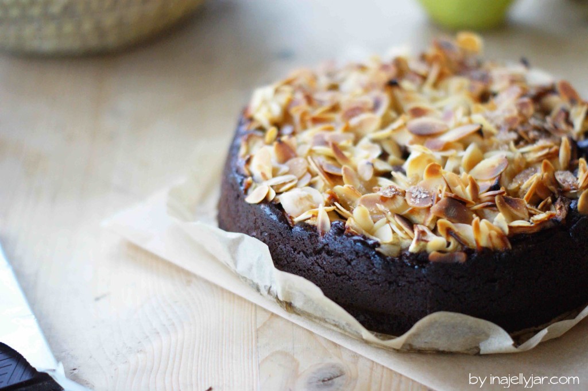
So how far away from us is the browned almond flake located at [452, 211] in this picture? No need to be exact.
32 cm
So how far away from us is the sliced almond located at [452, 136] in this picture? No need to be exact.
36 cm
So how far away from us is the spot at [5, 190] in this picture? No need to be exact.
42 cm
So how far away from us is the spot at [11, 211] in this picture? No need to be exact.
41 cm
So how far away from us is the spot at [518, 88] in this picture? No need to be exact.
39 cm
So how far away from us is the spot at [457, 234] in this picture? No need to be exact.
32 cm
